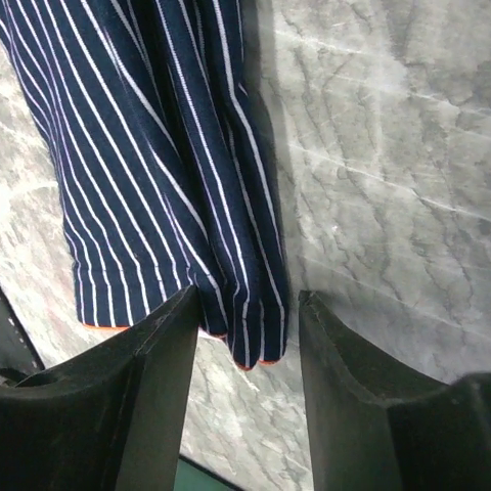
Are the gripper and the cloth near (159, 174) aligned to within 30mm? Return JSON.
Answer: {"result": false}
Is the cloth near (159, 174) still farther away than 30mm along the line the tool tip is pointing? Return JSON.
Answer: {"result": false}
